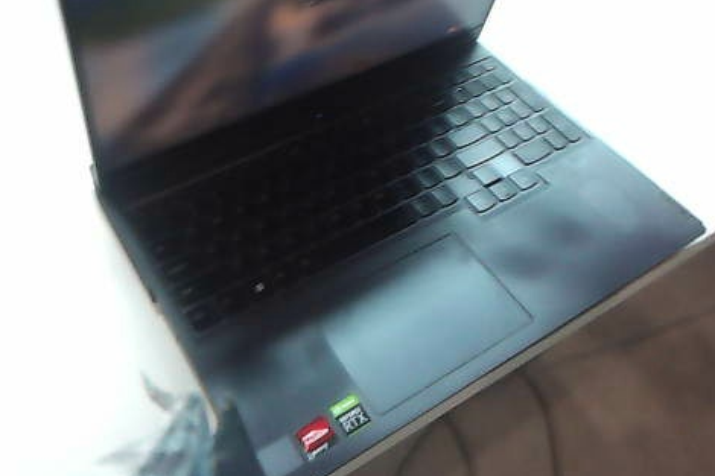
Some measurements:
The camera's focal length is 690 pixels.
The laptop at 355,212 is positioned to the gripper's right.
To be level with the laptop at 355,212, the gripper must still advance 33.3 centimeters.
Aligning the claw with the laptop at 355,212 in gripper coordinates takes 6.2 centimeters to the right and 19.4 centimeters down.
